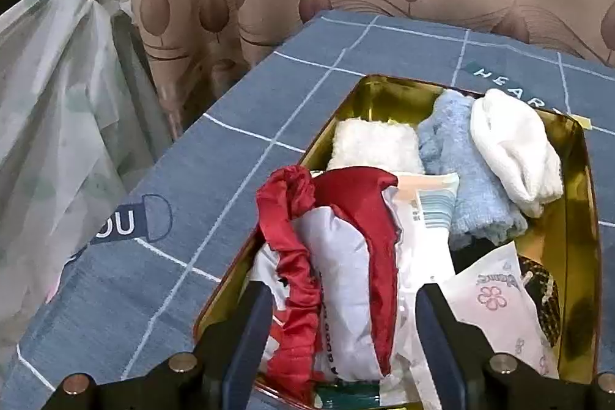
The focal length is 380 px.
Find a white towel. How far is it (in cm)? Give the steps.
Position in the image: (377, 142)
Edges: (332, 143), (418, 148)
Apparent span = √((418 − 332)² + (148 − 143)²) = 86 px
Actual span ≈ 5.6 cm
Depth = focal length × actual span / apparent span = 380 × 5.6 / 86 = 24.7 cm
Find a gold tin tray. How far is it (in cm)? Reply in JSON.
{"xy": [581, 257], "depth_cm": 18.4}
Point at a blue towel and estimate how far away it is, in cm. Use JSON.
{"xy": [461, 171], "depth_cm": 21.3}
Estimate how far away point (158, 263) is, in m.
0.226
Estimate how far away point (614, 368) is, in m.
0.157
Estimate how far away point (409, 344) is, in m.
0.154
